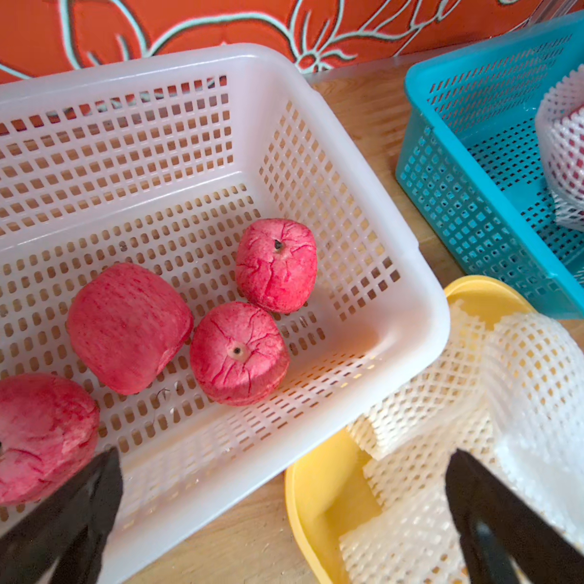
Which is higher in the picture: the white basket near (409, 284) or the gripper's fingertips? the white basket near (409, 284)
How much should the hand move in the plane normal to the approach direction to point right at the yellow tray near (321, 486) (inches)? right 1.1 inches; down 6.0 inches
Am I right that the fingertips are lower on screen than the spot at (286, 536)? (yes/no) no
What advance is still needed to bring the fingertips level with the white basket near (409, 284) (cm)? 13.1 centimetres
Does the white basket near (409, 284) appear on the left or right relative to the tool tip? right
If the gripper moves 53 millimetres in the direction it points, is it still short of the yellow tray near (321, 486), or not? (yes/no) yes
